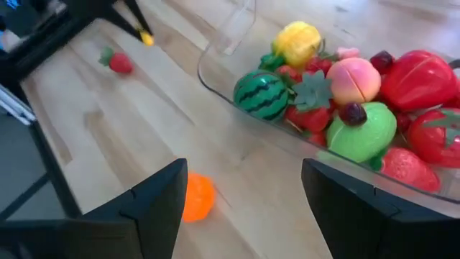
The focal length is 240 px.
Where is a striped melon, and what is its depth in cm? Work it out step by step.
Pixel: (262, 94)
Edge pixels: (238, 81), (286, 105)
Size in pixels = sqrt((286 - 238)^2 + (105 - 81)^2) = 54 px
Actual size ≈ 5.8 cm
Distance from the camera = focal length * actual size / size in pixels = 240 * 5.8 / 54 = 25.8 cm
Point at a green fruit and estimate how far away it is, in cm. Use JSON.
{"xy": [363, 129], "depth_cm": 21.1}
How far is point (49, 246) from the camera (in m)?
0.035
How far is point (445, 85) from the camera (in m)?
0.212
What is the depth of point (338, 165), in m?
0.249
